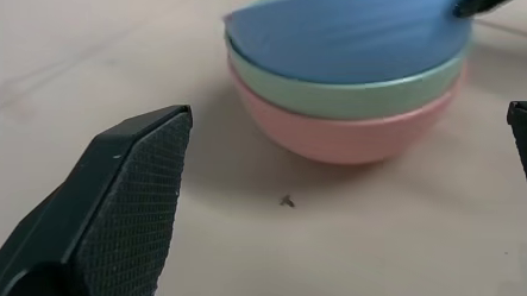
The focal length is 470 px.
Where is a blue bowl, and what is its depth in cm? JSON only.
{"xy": [386, 29], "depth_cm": 19.4}
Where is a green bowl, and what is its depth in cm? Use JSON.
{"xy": [401, 95], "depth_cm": 21.0}
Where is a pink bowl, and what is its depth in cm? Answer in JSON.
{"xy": [317, 139], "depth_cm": 22.6}
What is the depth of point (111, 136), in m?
0.08
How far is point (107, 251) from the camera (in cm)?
6.3
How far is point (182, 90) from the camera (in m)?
0.32
